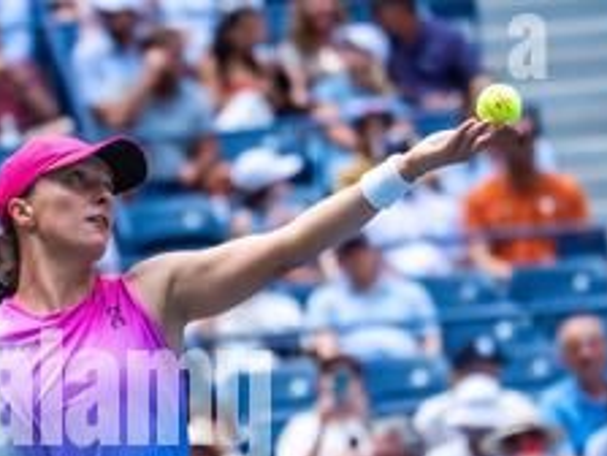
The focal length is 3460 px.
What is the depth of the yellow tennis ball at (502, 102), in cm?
687.1
